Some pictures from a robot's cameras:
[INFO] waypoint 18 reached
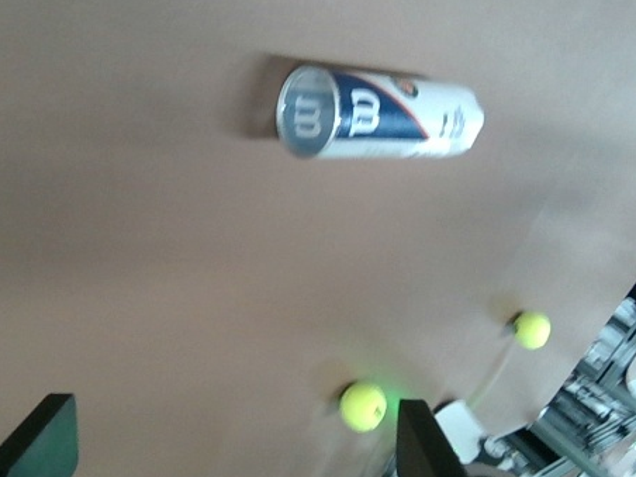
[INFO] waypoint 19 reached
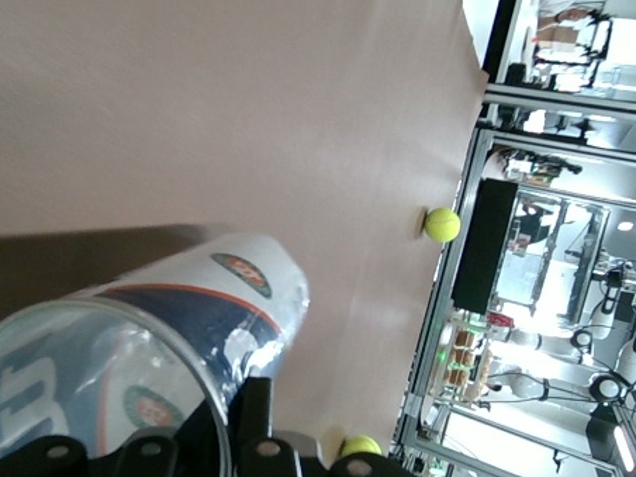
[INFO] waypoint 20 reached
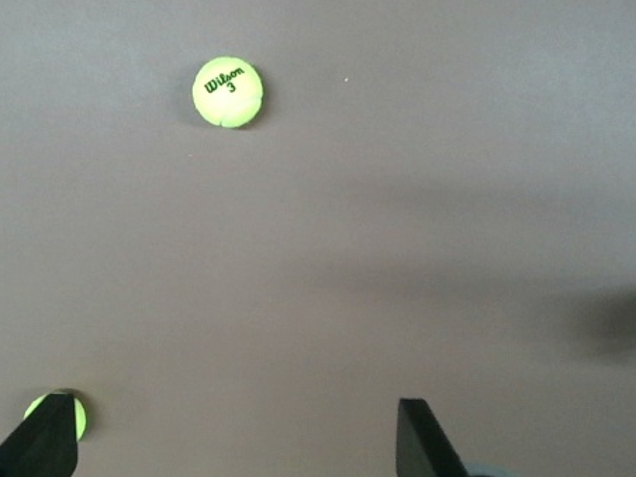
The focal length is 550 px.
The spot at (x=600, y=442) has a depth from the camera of 27.0 inches.
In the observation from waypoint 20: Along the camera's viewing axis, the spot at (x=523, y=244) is 24.6 inches out.
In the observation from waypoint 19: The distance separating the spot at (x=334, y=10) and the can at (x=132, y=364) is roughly 12.6 inches.
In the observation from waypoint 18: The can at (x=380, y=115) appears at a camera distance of 18.0 inches.
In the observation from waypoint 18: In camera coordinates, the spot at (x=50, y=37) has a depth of 12.9 inches.
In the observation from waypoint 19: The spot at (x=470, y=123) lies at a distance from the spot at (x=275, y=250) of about 49.0 inches.
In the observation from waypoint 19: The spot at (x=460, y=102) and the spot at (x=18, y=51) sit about 42.3 inches from each other.
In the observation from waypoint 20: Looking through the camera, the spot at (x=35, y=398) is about 24.7 inches away.
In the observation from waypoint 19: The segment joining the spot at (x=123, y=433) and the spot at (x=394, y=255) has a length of 28.4 inches.
